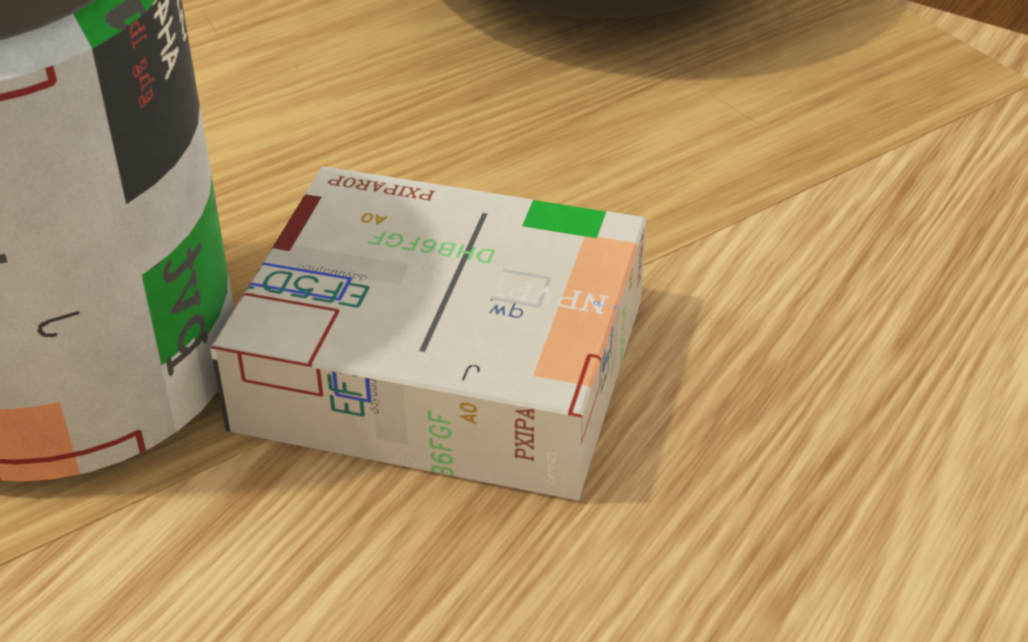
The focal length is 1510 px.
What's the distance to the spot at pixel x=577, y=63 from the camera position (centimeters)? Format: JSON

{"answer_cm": 49}

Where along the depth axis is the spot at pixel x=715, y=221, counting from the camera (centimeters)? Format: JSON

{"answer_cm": 43}

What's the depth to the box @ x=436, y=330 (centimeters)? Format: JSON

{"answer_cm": 35}

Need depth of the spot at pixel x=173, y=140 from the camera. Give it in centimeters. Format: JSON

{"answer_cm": 32}

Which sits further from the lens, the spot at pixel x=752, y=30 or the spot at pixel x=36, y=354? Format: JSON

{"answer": "spot at pixel x=752, y=30"}

